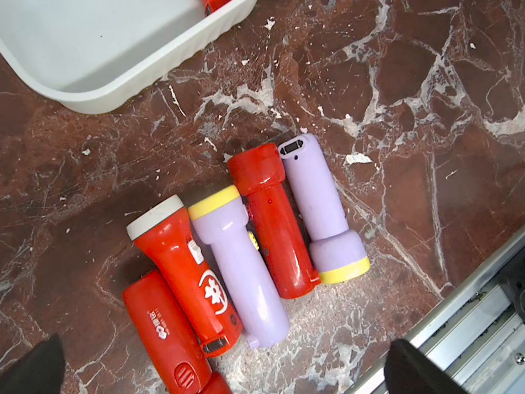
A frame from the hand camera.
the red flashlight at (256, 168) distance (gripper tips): 19.0 cm
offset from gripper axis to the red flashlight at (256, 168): 2.8 cm right, 3.7 cm down
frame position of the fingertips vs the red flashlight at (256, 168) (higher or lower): lower
